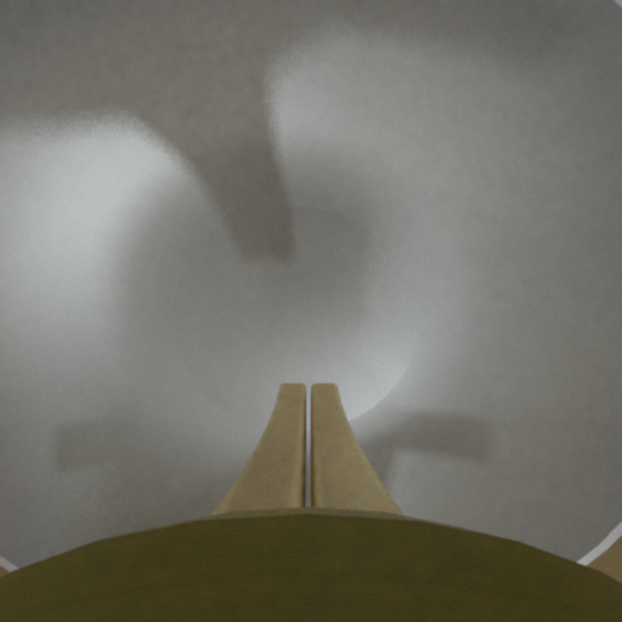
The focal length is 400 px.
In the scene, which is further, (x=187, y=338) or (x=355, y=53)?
(x=187, y=338)

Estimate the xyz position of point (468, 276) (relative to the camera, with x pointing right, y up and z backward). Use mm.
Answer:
(45, 10, -116)

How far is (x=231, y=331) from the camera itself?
125 millimetres

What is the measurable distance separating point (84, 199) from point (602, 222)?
0.12m

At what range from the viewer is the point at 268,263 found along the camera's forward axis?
0.383 ft

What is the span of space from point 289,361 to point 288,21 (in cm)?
8.8

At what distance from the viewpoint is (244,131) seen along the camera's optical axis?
0.10 m

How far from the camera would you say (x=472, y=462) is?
0.420 ft

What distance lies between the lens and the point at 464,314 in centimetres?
12.1

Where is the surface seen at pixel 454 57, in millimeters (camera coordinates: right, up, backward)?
(29, 51, -81)

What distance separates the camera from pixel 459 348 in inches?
4.93

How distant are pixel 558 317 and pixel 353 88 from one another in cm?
7.8

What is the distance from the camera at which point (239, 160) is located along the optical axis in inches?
4.14

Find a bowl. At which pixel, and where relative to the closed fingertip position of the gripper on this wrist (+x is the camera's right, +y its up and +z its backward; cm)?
(310,258), offset (0.0, 3.9, -1.7)

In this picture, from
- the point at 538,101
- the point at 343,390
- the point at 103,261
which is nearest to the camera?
the point at 538,101

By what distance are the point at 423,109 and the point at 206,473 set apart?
0.418 ft

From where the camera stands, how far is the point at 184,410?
0.14m

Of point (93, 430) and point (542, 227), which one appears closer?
point (542, 227)
